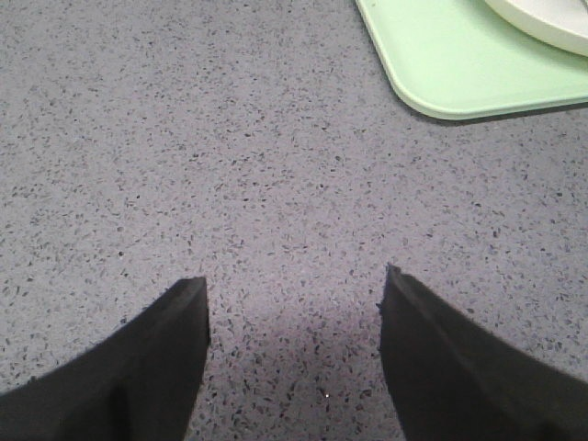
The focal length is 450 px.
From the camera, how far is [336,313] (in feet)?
0.661

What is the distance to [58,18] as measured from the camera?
0.305 m

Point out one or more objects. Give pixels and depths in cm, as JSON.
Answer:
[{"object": "tray", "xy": [441, 64], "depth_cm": 28.9}]

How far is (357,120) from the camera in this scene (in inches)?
10.37

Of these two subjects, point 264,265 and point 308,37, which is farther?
point 308,37

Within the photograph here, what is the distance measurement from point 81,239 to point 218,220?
0.214 feet

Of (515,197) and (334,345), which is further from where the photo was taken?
(515,197)

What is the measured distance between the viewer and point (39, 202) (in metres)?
0.228

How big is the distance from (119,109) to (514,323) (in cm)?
23.4

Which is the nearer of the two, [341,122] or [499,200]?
[499,200]

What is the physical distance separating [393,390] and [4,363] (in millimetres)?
165

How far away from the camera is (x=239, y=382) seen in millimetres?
185

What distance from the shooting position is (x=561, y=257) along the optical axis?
0.720 feet

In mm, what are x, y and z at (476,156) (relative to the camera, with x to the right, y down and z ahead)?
(101, -24, 251)

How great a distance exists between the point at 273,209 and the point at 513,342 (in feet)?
0.409

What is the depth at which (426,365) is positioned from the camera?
0.297 ft

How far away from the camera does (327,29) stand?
12.04 inches

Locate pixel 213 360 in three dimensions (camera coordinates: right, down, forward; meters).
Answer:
(-0.034, 0.067, 0.189)
